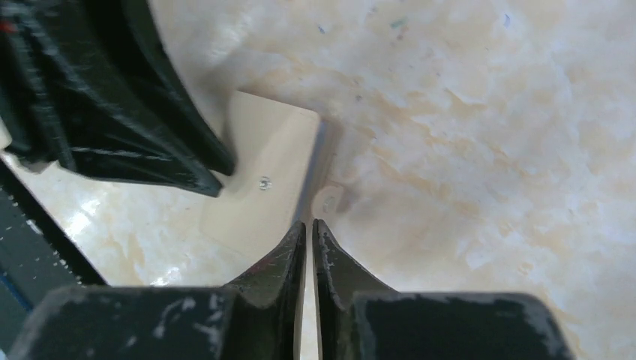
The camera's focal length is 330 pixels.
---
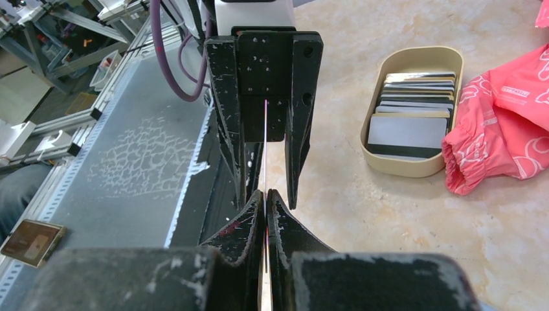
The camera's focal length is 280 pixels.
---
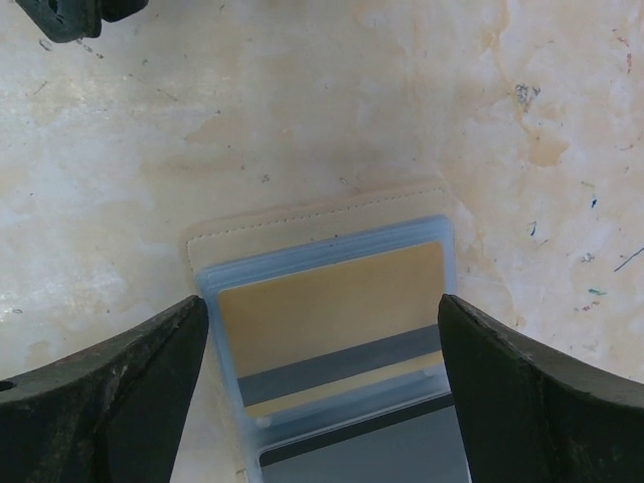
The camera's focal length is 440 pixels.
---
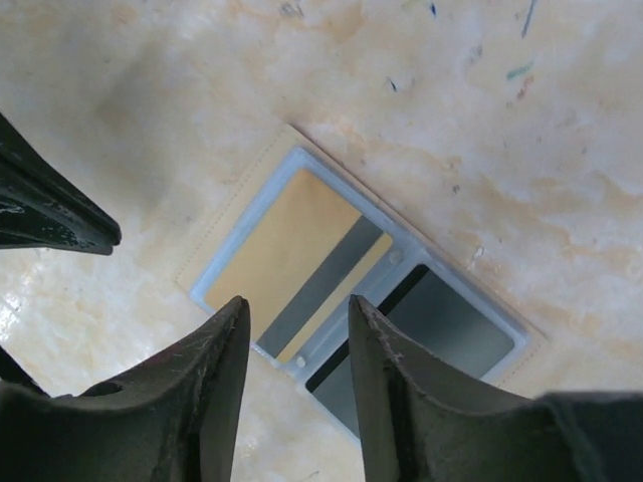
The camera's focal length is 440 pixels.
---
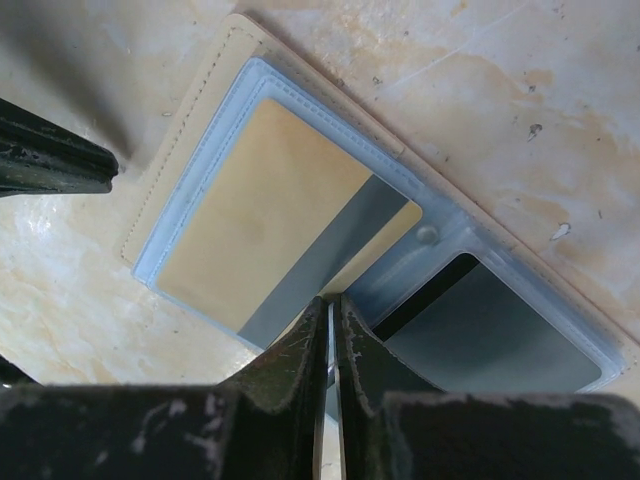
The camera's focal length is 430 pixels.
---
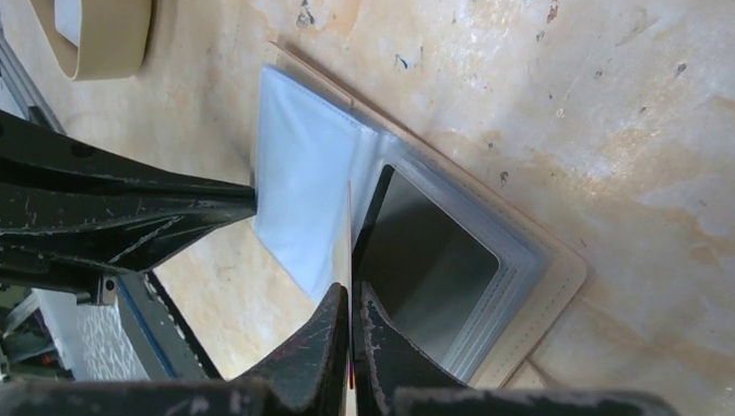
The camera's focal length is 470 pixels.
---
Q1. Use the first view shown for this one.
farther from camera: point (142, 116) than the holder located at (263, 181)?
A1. No

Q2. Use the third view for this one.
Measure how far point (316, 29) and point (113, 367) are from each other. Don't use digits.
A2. Five inches

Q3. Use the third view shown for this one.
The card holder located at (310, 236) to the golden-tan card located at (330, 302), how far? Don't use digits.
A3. One inch

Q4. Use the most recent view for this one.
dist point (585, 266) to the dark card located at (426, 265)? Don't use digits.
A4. Two inches

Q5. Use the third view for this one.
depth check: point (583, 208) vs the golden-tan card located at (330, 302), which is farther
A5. Point (583, 208)

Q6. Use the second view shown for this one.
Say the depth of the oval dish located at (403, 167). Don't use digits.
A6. Thirteen inches

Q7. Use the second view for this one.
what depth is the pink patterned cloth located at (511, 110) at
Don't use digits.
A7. Twelve inches

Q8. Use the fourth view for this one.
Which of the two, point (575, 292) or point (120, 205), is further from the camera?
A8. Point (120, 205)

